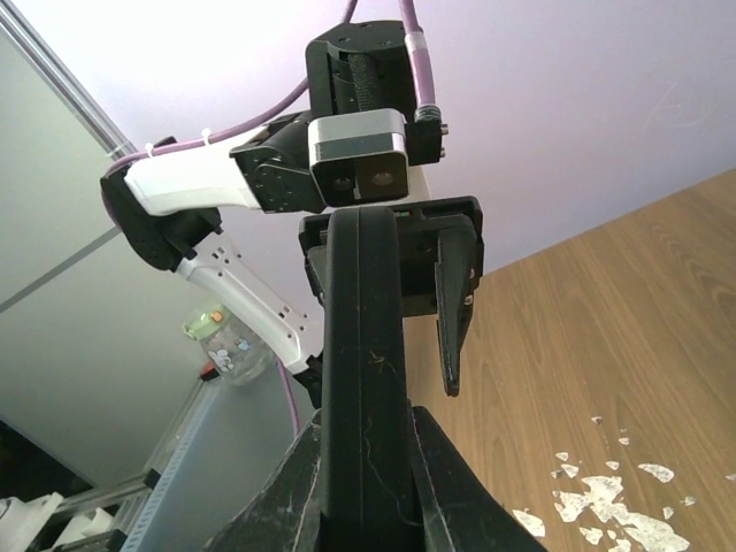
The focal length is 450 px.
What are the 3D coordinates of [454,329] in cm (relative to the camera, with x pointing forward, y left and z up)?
(21.0, -4.0, -2.4)

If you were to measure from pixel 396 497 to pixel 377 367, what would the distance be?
1.7cm

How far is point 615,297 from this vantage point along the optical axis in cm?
57.3

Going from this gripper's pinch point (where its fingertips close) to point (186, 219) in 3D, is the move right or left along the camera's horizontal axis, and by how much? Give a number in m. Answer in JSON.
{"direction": "left", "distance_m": 0.204}

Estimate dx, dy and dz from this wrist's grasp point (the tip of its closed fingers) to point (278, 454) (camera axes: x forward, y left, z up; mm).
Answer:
(596, 141, -240)

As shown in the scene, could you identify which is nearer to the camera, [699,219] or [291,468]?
[291,468]

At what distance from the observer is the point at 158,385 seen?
1139mm

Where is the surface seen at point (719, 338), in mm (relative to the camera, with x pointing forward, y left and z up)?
(452, -355, -62)

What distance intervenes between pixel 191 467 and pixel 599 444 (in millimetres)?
676

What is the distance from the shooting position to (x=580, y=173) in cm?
72.4

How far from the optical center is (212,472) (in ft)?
2.475

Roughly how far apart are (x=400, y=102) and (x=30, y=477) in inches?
123.69

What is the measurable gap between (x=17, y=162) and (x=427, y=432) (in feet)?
3.520

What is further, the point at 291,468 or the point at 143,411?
the point at 143,411

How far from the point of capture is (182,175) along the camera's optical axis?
0.411 m

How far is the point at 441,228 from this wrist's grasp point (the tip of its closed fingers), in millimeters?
155

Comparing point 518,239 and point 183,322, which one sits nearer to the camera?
point 518,239

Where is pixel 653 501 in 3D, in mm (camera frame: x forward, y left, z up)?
(372, -237, -187)

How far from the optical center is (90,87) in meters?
0.732

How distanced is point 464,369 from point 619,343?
19.8 centimetres

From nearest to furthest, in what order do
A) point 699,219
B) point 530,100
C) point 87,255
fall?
point 699,219, point 530,100, point 87,255

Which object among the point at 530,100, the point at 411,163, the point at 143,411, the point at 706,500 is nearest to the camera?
the point at 411,163

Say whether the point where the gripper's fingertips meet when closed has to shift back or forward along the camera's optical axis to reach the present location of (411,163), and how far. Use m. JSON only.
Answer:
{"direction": "forward", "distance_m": 0.111}

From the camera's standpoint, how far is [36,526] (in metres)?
0.861

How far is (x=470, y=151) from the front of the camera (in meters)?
0.725

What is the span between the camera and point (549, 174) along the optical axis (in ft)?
2.399

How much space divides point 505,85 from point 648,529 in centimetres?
58.2
